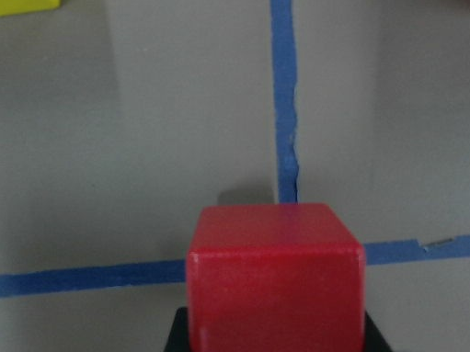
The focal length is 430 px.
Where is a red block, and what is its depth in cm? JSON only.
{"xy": [275, 271], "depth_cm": 11.4}
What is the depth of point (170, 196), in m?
0.18
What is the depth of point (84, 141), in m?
0.17
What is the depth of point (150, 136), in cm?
17.2
